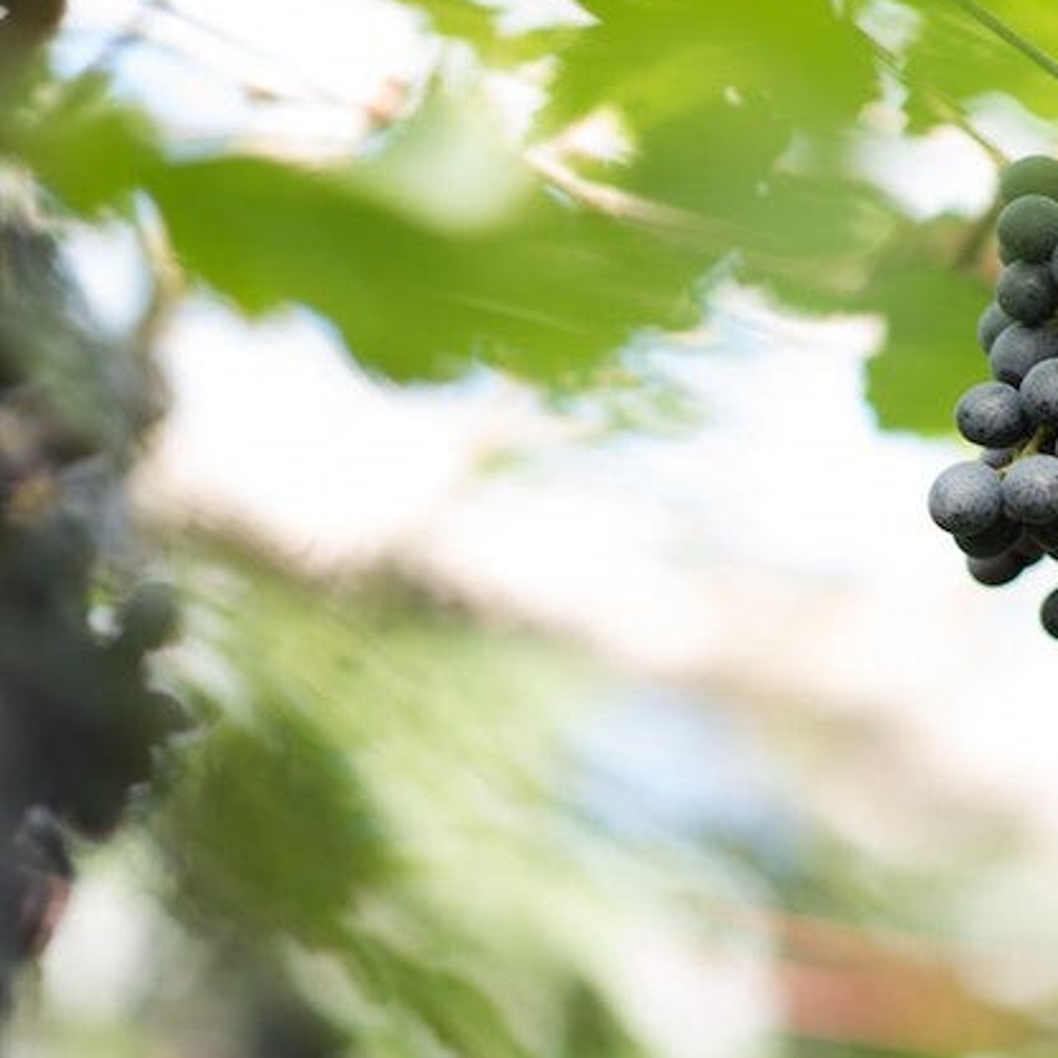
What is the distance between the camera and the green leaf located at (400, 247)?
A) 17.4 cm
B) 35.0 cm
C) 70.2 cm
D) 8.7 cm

C

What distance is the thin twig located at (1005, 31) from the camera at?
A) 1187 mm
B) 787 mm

B

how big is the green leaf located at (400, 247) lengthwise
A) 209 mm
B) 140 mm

B

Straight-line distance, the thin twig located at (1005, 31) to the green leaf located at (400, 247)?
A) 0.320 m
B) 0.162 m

B

